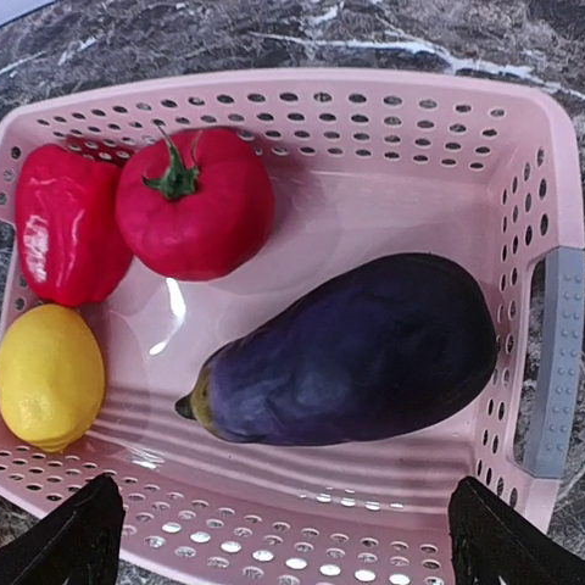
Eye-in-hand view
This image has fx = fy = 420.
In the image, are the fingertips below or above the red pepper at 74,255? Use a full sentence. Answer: In the image, the fingertips are below the red pepper at 74,255.
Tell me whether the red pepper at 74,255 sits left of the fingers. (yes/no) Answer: Yes.
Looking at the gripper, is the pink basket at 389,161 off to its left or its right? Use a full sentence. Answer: In this image, the pink basket at 389,161 sits on the gripper's right.
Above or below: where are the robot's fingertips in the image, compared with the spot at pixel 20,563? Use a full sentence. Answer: The robot's fingertips appear above the spot at pixel 20,563 in the image.
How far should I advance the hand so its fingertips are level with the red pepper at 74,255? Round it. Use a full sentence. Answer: Along where the gripper points, the separation between its tips and the red pepper at 74,255 is 0.12 m.
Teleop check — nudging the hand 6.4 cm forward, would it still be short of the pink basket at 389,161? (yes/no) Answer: Yes.
